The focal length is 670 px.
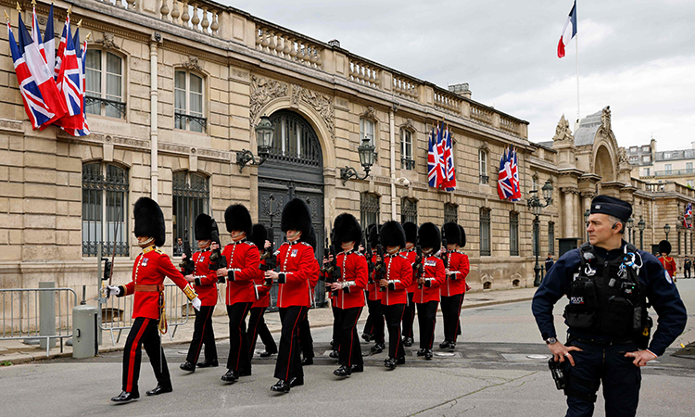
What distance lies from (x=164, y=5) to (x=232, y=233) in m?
9.22

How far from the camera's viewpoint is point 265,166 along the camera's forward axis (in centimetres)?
1847

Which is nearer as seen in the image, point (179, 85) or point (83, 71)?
point (83, 71)

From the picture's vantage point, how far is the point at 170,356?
10.5 m

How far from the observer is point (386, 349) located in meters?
10.8

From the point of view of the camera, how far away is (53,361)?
10.2 meters

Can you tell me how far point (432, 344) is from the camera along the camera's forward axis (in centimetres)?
991

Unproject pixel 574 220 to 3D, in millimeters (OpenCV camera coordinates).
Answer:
(13572, 694, 40219)

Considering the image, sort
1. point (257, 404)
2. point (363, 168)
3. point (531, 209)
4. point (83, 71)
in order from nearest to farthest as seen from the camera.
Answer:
1. point (257, 404)
2. point (83, 71)
3. point (363, 168)
4. point (531, 209)

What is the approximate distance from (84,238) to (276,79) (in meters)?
6.97

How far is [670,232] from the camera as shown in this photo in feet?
207

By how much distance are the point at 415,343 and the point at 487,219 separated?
18.4 metres

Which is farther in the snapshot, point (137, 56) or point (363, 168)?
point (363, 168)

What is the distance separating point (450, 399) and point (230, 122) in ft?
38.9

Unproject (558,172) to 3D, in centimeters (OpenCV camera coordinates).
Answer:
(1246, -211, 3969)

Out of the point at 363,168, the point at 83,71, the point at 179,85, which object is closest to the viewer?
the point at 83,71

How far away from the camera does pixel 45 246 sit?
13539 mm

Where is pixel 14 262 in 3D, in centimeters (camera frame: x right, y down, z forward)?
(-643, 105, 1296)

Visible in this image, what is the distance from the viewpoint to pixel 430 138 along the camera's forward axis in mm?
24641

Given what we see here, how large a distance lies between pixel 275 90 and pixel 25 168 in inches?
285

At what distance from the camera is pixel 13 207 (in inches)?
517

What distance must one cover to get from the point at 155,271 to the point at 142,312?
473 mm

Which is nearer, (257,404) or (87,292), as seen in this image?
(257,404)
